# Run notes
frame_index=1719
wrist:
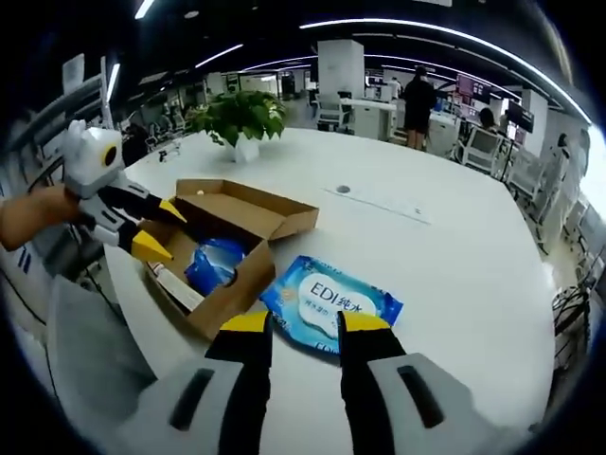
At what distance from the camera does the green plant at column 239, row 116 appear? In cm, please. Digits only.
60.5

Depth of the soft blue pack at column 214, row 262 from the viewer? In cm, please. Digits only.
28.8

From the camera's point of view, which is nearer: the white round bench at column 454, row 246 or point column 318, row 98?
white round bench at column 454, row 246

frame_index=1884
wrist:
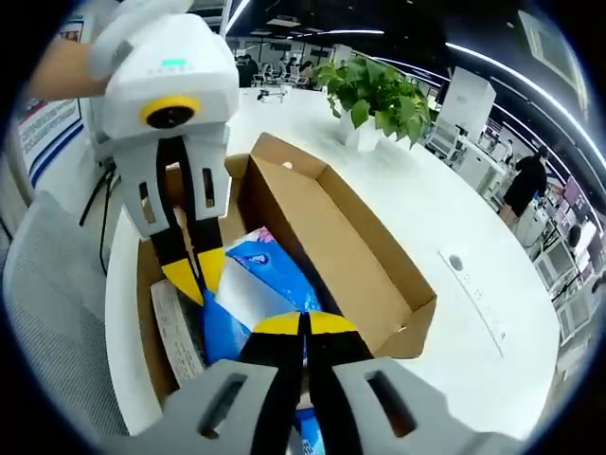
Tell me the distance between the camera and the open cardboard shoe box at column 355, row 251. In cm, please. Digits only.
25.0

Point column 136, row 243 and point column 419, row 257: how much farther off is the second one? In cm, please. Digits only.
7.9

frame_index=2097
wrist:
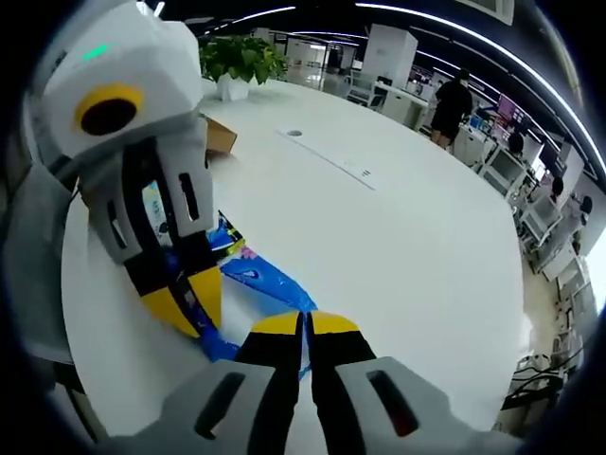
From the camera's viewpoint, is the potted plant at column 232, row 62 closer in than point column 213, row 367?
no

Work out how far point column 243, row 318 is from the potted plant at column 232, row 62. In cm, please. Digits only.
77.8

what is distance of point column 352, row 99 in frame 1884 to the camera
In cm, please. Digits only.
45.4

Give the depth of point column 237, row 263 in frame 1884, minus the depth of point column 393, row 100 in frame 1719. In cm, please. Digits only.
-397.6

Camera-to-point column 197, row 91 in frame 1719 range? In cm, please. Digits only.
463.4

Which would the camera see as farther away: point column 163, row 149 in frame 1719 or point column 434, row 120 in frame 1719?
point column 434, row 120 in frame 1719

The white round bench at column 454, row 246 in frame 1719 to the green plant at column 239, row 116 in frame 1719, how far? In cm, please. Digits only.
75.4

